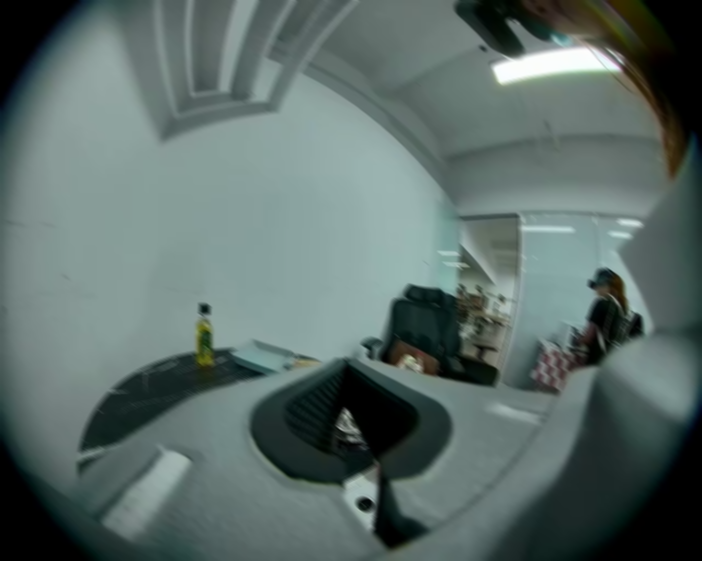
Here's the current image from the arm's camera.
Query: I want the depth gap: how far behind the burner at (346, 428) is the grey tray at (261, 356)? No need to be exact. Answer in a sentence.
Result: Compared with the burner at (346, 428), the grey tray at (261, 356) is farther from the lens by 0.3 m.
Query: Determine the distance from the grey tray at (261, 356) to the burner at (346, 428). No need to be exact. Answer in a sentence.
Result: The Euclidean distance from the grey tray at (261, 356) to the burner at (346, 428) measures 0.5 m.
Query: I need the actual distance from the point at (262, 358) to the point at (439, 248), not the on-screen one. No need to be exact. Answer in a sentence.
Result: The distance of the point at (262, 358) from the point at (439, 248) is about 2.2 m.
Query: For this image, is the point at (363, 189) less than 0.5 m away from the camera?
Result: nope
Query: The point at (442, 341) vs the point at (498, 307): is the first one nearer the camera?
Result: yep
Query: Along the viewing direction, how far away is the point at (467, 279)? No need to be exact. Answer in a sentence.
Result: The camera is separated from the point at (467, 279) by 4.6 m.
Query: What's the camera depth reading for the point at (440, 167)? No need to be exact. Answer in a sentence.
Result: The range from the camera to the point at (440, 167) is 2.3 m.
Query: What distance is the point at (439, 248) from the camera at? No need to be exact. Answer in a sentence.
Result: From where the picture was taken, the point at (439, 248) is about 2.0 m away.
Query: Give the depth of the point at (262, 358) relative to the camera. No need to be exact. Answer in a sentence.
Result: The camera sees the point at (262, 358) at a depth of 0.6 m.
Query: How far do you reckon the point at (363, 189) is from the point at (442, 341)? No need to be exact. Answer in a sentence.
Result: The distance of the point at (363, 189) from the point at (442, 341) is about 1.4 m.
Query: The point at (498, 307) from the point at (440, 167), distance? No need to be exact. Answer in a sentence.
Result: The distance separating the point at (498, 307) and the point at (440, 167) is roughly 4.5 m.
